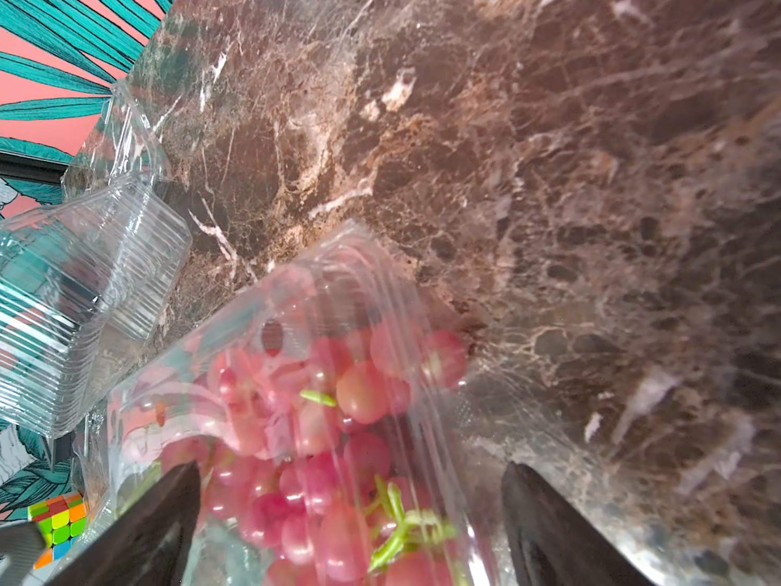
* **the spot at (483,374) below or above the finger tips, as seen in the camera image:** above
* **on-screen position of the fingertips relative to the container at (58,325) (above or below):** below
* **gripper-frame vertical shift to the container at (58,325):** 2.1 centimeters down
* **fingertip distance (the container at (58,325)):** 19.1 centimeters
